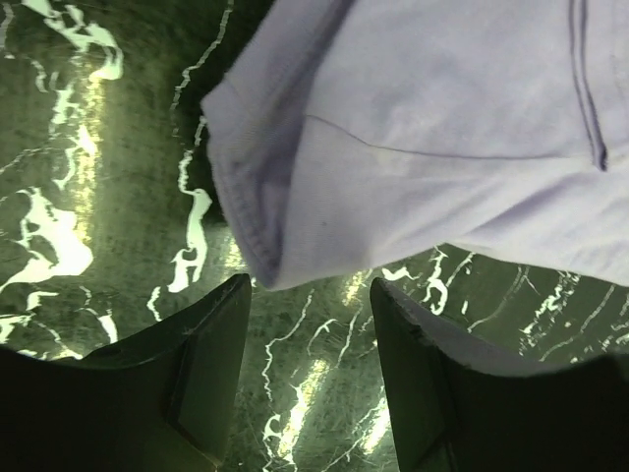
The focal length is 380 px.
> How far into the scene is the spot at (x=365, y=273), counting from the camera?
about 8.1 in
> How far into the scene is the spot at (x=500, y=66), counting from the camera?
about 6.1 in
> How far into the scene is the spot at (x=98, y=88), counting from the camera?
about 5.3 in
> How far into the scene is the spot at (x=330, y=340), counting from the camera?
about 8.7 in
> How far into the scene is the spot at (x=252, y=432), counting from the camera?
about 9.4 in
> How far into the scene is the spot at (x=236, y=211), counting from the camera?
about 6.0 in
> Can you tell if the spot at (x=331, y=111) is more than 2 in away from the camera? Answer yes or no.
yes
